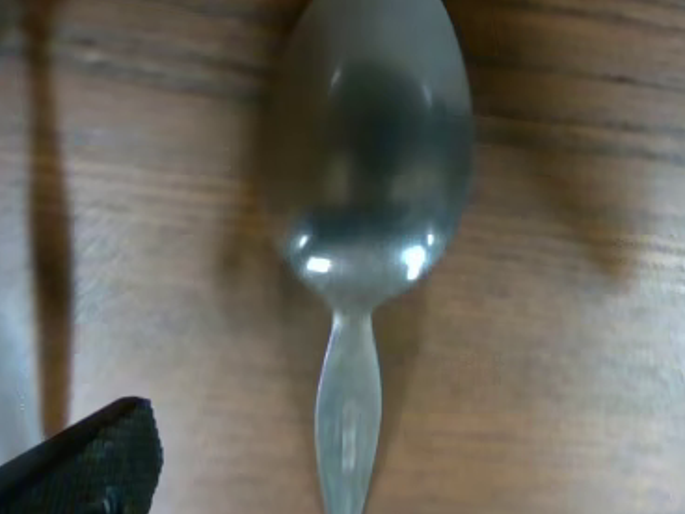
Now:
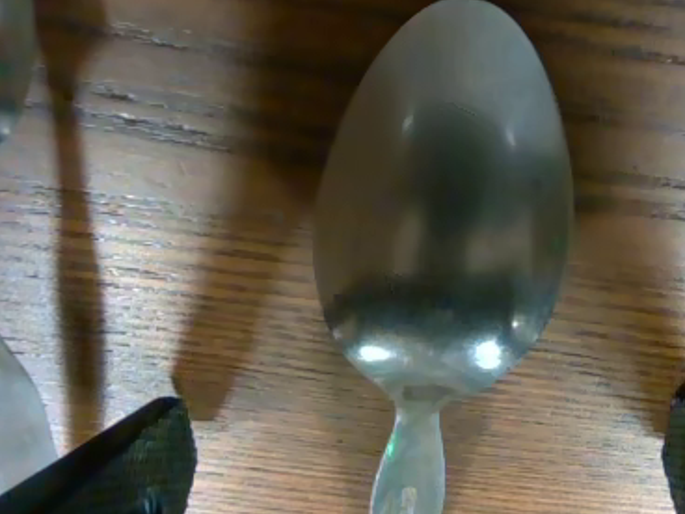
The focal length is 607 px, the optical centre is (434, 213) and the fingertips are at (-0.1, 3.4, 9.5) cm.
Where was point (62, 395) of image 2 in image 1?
[32, 326]
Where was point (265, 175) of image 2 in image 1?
[218, 113]
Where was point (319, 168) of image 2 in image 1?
[265, 105]
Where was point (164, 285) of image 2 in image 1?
[128, 217]
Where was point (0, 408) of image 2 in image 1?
out of view
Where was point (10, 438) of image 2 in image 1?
out of view
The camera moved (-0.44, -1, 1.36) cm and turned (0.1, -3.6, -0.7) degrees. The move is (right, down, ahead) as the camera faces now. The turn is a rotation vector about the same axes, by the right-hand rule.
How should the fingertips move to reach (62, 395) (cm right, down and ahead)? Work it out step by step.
Same point in image 1: (32, 326)
Lens distortion: small
With the camera's turn undone = (32, 326) rotated by (-0.1, 3.6, 0.7) degrees = (83, 318)
Disparity in y = 318 - 395 = -77 px
Pixels from centre = 318 - 213 = 105 px
Depth = (focal length * move down - pixels from centre * move ahead) / disparity = (607 * (-1) - 105 * 1.36) / (-77) = (-607 - 142.8) / (-77) = -749.8 / (-77) = 9.7 cm
Right of the camera = (x - centre x) * depth / focal length = (62 - 434) * 9.7 / 607 = -5.9 cm
Down from the camera = (y - centre y) * depth / focal length = (395 - 213) * 9.7 / 607 = 2.9 cm
Offset = (right, down, depth) - fingertips = (-5.9, 2.9, 9.7) - (-0.1, 3.4, 9.5) = (-5.8, -0.5, 0.2) cm
Is that point where the fingertips would close? no
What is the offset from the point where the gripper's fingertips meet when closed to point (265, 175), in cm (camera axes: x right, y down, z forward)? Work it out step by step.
Same point in image 1: (218, 113)
Lens distortion: small
With the camera's turn undone = (218, 113) rotated by (-0.1, 3.6, 0.7) degrees = (261, 114)
Disparity in y = 114 - 175 = -61 px
Pixels from centre = 114 - 213 = -99 px
Depth = (focal length * move down - pixels from centre * move ahead) / disparity = (607 * (-1) - (-99) * 1.36) / (-61) = (-607 - (-134.64)) / (-61) = -472.36 / (-61) = 7.7 cm
Right of the camera = (x - centre x) * depth / focal length = (265 - 434) * 7.7 / 607 = -2.1 cm
Down from the camera = (y - centre y) * depth / focal length = (175 - 213) * 7.7 / 607 = -0.5 cm
Offset = (right, down, depth) - fingertips = (-2.1, -0.5, 7.7) - (-0.1, 3.4, 9.5) = (-2.0, -3.9, -1.8) cm
Is that point where the fingertips would close? no
